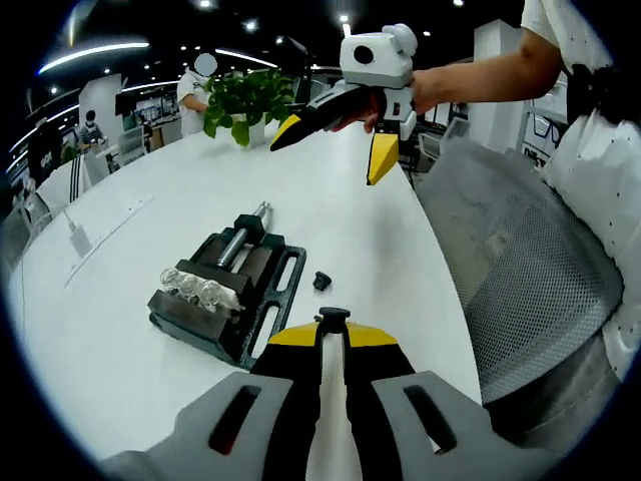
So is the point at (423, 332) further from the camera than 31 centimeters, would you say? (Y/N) N
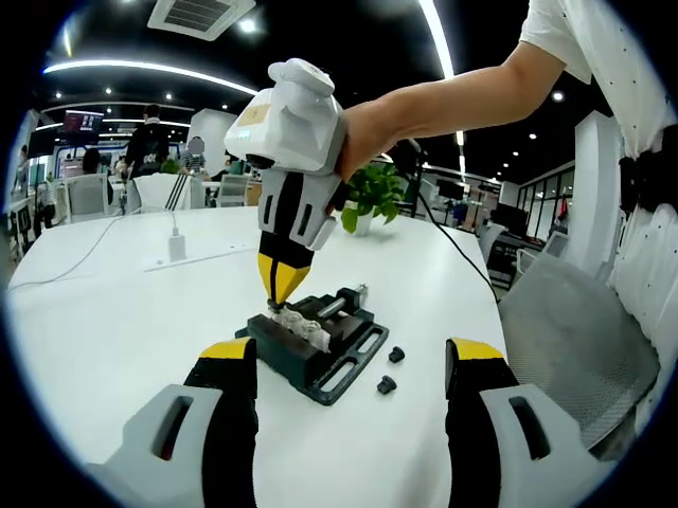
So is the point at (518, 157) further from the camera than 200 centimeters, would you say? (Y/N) Y
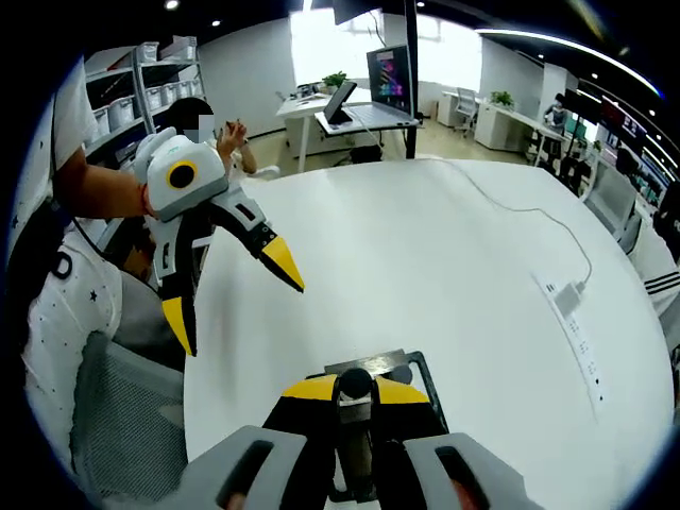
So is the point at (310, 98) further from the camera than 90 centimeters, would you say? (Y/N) Y
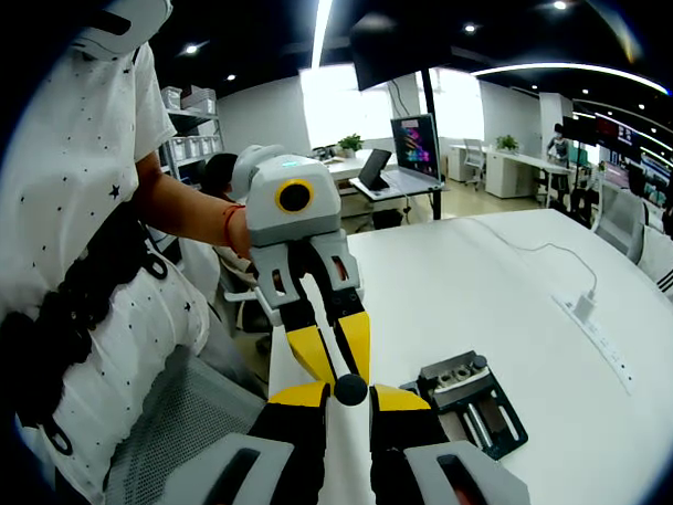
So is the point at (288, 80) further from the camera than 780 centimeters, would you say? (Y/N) N
